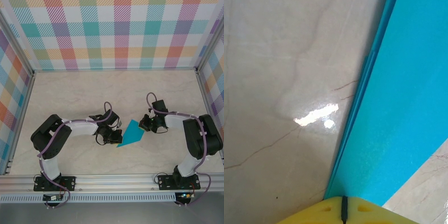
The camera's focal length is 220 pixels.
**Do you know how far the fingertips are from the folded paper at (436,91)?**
6.6 centimetres.

